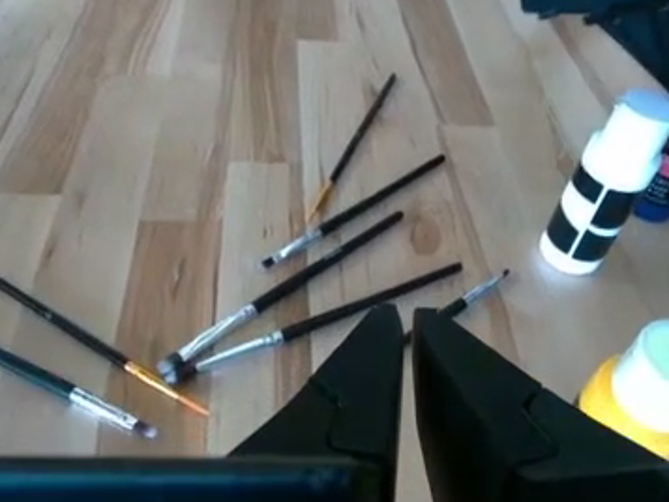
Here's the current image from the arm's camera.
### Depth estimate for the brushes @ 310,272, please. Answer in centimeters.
30.4 centimeters

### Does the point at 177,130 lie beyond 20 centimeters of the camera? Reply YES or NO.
YES

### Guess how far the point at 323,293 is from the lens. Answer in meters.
0.301 meters

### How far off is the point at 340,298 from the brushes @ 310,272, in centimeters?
2.0 centimeters

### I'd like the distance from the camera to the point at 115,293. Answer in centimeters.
29.1 centimeters

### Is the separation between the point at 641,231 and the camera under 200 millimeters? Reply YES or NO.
NO

